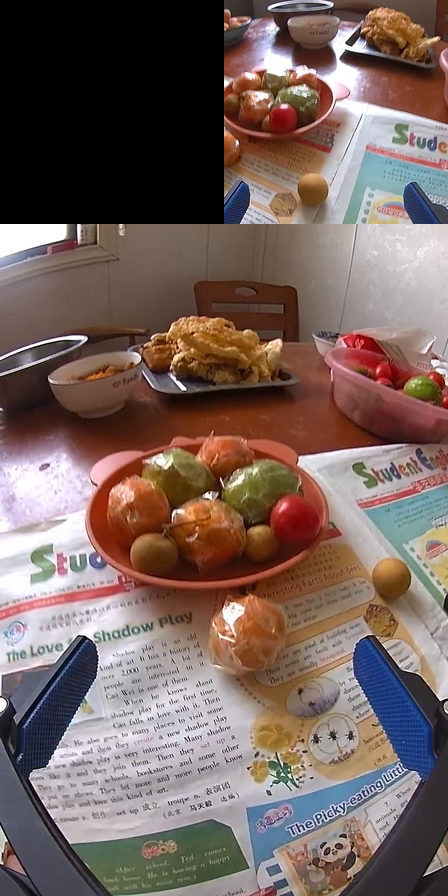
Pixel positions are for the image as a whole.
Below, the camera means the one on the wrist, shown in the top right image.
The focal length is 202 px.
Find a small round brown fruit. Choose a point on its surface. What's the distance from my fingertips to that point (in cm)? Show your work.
Where the fingertips would meet: at (327, 185), depth ~ 12.9 cm
Small round brown fruit: at (312, 189), depth ~ 15.7 cm
Forward = object depth - fingertip depth = 15.7 - 12.9 = 2.8 cm
Right of the fingertips ~ -1.2 cm
Down from the fingertips ~ 1.1 cm
Distance = sqrt(forward**2 + right**2 + down**2) = sqrt(2.8**2 + (-1.2)**2 + 1.1**2) = 3.2 cm
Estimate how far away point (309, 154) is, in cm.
20.7
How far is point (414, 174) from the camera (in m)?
0.188
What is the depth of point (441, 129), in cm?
21.9
